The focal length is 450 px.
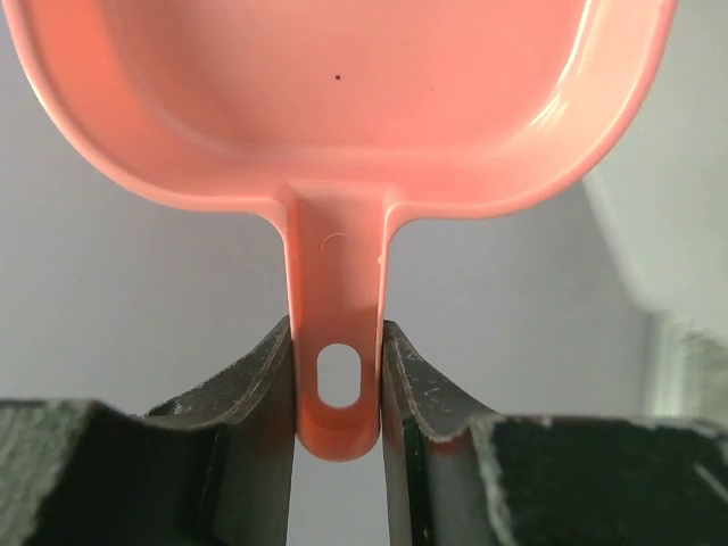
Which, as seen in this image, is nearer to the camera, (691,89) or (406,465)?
(406,465)

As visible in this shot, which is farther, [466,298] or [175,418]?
[466,298]

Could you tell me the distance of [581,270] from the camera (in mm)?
391

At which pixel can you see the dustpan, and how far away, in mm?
(341, 91), 115 mm

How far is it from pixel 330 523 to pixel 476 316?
8.44 inches

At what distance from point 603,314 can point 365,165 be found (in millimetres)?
380

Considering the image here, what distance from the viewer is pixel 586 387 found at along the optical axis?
1.334 ft

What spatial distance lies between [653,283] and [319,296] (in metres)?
0.190

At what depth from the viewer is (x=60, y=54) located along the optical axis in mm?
97

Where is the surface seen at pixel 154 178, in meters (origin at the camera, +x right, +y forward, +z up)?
(-0.050, 0.106, 0.023)

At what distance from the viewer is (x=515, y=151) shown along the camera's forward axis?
11.6 centimetres

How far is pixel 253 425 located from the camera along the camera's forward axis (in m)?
0.077

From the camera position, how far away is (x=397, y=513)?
0.080 m

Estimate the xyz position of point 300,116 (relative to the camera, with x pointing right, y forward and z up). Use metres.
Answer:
(-0.016, 0.117, 0.042)

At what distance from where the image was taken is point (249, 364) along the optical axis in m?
0.100

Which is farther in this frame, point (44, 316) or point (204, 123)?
point (44, 316)

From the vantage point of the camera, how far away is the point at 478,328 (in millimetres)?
317

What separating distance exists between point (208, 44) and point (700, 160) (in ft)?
0.946
